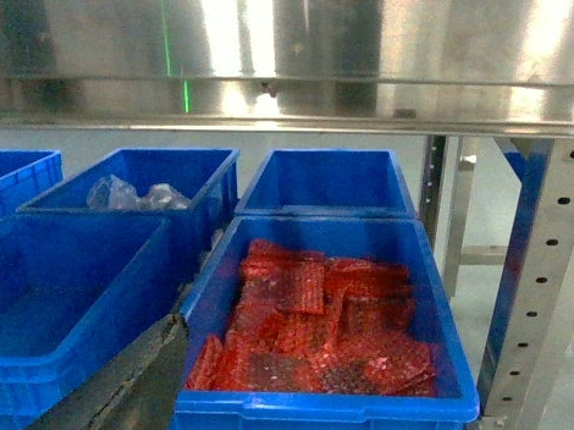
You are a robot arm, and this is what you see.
depth at the point at <114, 182> (cm): 119.5
the point at <385, 298> depth estimate (cm): 81.5
measured depth of the point at <65, 386> (cm): 59.6
